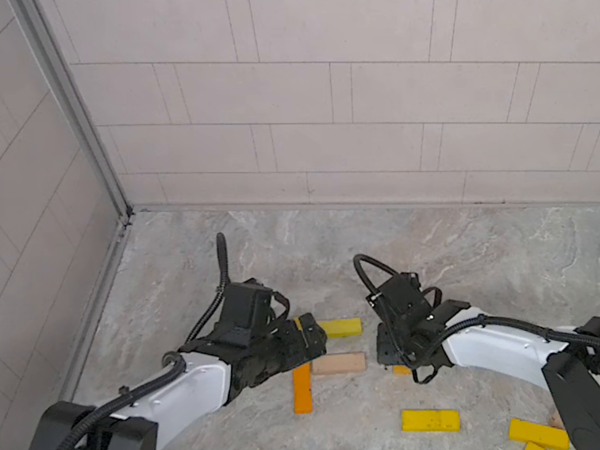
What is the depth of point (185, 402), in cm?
57.4
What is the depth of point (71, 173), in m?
1.07
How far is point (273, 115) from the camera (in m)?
1.08
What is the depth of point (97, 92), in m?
1.04
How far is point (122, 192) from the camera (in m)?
1.21
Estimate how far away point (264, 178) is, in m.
1.21
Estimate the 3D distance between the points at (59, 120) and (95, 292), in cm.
33.0
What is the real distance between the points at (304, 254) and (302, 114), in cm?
26.8
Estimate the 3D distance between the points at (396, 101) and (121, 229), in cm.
64.6
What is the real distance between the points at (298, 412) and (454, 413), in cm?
24.8
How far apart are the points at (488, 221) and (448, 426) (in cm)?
47.1
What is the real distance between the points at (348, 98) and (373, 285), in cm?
42.8
